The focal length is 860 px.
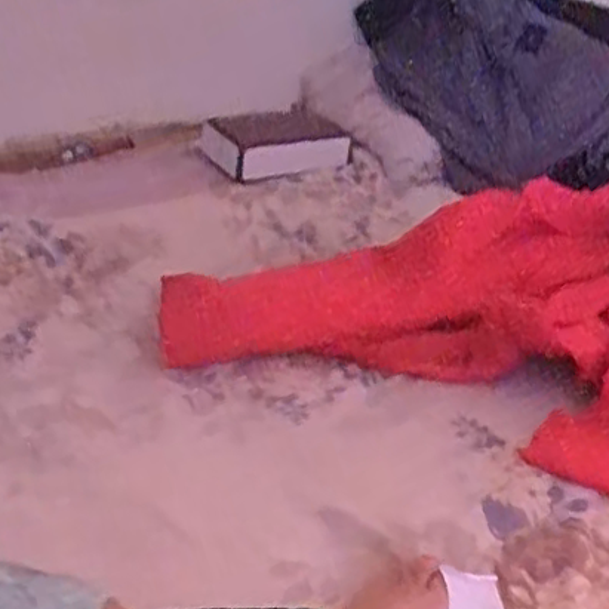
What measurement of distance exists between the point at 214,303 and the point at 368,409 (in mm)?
237

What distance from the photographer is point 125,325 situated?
1033mm

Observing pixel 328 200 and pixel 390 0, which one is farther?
pixel 390 0

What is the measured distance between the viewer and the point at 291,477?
2.875ft

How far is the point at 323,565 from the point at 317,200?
0.669 metres

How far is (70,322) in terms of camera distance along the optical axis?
103.8cm

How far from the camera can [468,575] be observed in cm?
72.7

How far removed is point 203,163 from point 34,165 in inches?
10.18

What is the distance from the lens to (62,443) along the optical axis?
886 mm

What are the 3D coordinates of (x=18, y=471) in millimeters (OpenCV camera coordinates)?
(-284, 167, 867)

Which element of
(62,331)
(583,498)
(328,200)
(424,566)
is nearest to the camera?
(424,566)

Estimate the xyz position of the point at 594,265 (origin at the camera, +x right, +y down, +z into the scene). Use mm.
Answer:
(350, -47, 1028)

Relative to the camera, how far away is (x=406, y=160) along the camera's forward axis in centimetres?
139.3

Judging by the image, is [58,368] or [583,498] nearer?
[583,498]

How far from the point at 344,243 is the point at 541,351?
0.352 m

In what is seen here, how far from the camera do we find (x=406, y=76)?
1.402 meters

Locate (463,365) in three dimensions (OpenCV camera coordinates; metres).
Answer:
(0.189, 0.072, 1.017)

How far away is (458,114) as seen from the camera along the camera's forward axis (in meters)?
1.436

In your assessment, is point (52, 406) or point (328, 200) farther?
point (328, 200)

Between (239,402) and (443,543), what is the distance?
0.269 m

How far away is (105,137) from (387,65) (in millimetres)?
489

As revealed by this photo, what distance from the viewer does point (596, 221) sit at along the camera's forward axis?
1.101m

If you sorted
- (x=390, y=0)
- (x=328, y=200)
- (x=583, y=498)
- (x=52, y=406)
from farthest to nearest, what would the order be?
(x=390, y=0) > (x=328, y=200) > (x=52, y=406) > (x=583, y=498)
